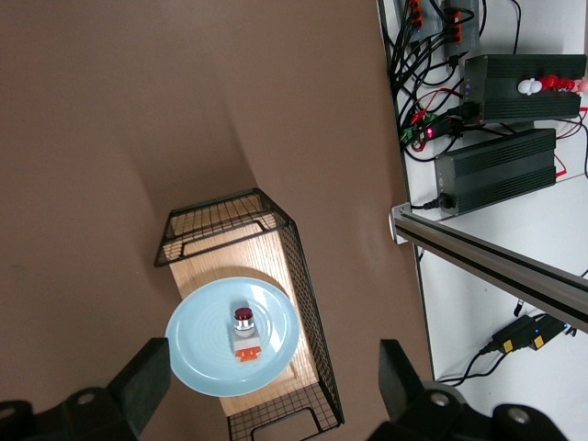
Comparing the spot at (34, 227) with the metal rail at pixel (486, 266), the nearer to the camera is the metal rail at pixel (486, 266).
